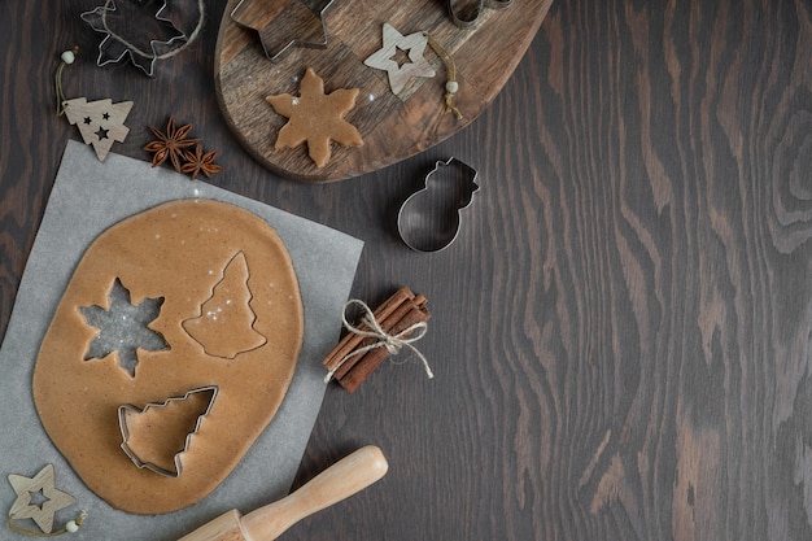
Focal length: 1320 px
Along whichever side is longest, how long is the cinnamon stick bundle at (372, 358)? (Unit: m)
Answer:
0.095 m
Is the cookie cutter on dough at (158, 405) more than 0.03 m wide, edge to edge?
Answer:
yep
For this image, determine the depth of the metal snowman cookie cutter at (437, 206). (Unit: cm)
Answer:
107.3 cm
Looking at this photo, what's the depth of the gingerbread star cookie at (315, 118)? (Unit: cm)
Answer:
103.6 cm
